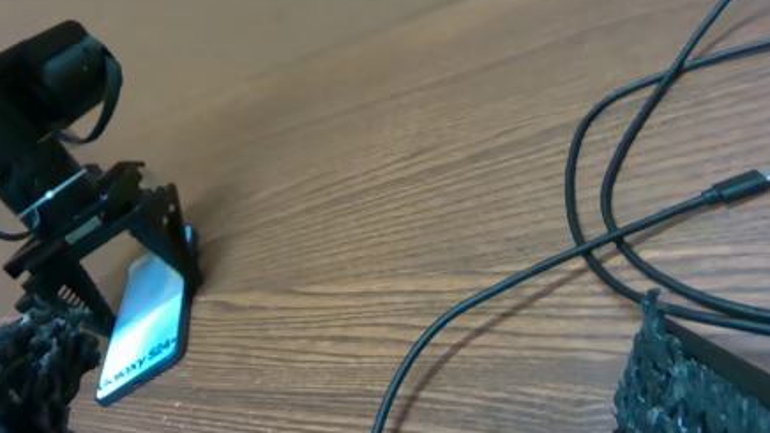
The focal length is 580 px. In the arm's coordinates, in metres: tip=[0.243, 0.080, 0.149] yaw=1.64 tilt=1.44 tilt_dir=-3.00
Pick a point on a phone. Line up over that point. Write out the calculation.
Phone: pixel (152, 324)
Where the gripper would land: below the picture
Offset right in the picture: about -0.272 m
Offset up in the picture: about 0.222 m
Picture right, in the arm's axes = (cos(yaw), sin(yaw)) = (cos(1.64), sin(1.64)) = (-0.069, 0.998)
Picture up, in the arm's axes = (-sin(yaw), cos(yaw)) = (-0.998, -0.069)
Move = offset right * picture right + offset up * picture up = -0.272 * (-0.069, 0.998) + 0.222 * (-0.998, -0.069) = (-0.203, -0.287) m
New position = tip + move = (0.243, 0.080) + (-0.203, -0.287) = (0.040, -0.207) m
Distance to move = sqrt((-0.203)^2 + (-0.287)^2) = 0.352 m
Lined up before the move (within 0.02 m)? 0.352 >= 0.02, so no
